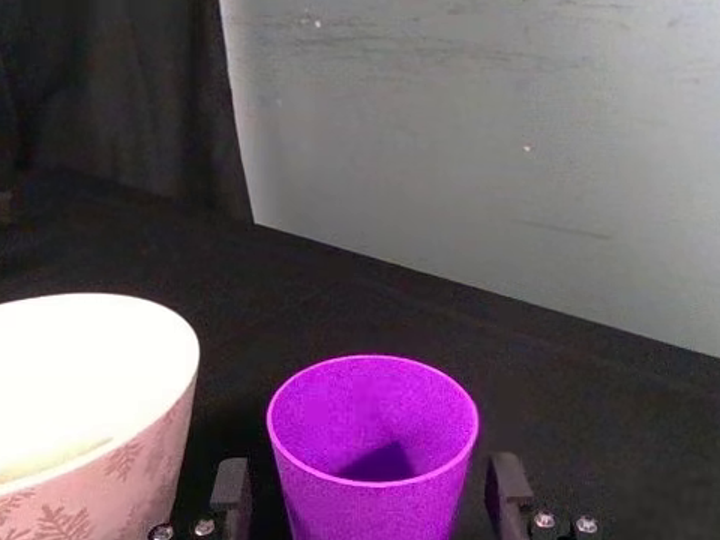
Distance between the point at (266,381) and the point at (80,390) please
[centimeters] ~10.8 centimeters
Distance between the point at (656,450) and the point at (348,108) please
[centimeters] ~64.5 centimeters
Distance between the point at (582,78) and the point at (222,363) please
[centimeters] ~49.3 centimeters
